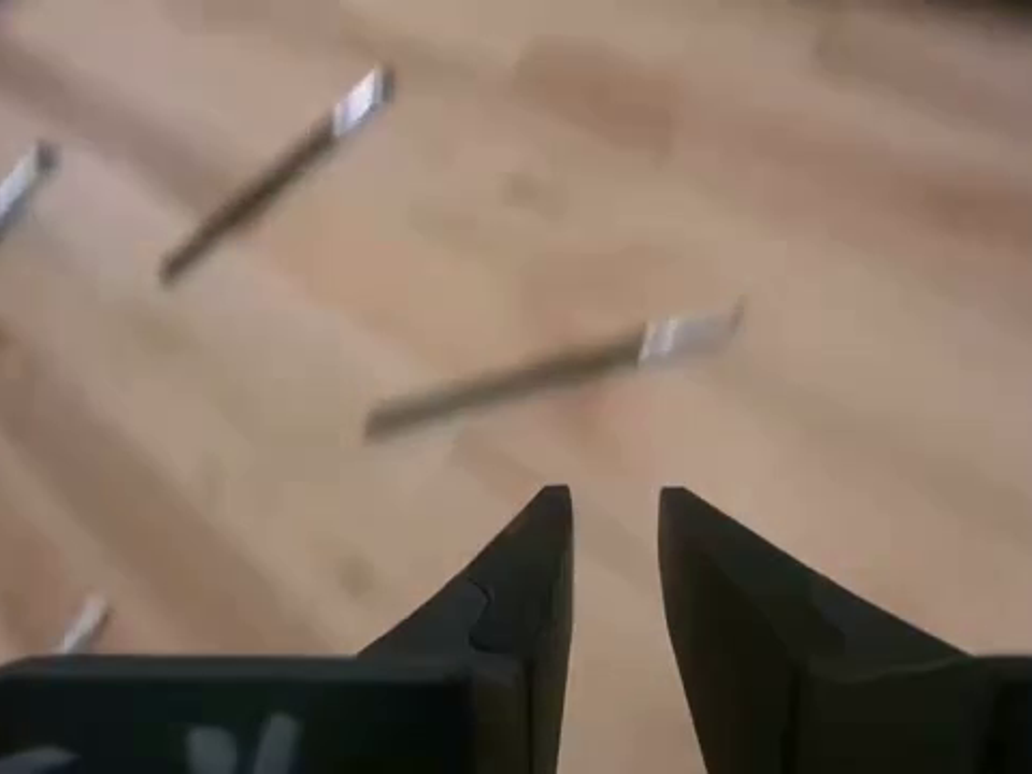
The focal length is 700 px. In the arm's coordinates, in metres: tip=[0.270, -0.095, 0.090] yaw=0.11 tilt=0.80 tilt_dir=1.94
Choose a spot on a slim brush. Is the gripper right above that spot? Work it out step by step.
Slim brush: at (551, 370)
Spot straight below the gripper: (679, 596)
Offset right in the picture: about -0.040 m
Offset up in the picture: about 0.079 m
Picture right, in the arm's axes = (cos(yaw), sin(yaw)) = (cos(0.11), sin(0.11)) = (0.994, 0.110)
Picture up, in the arm's axes = (-sin(yaw), cos(yaw)) = (-0.110, 0.994)
Move = offset right * picture right + offset up * picture up = -0.040 * (0.994, 0.110) + 0.079 * (-0.110, 0.994) = (-0.048, 0.074) m
New position = tip + move = (0.270, -0.095) + (-0.048, 0.074) = (0.222, -0.021) m
Distance to move = sqrt((-0.048)^2 + 0.074^2) = 0.088 m
Lined up (within 0.02 m)? 0.088 >= 0.02, so no
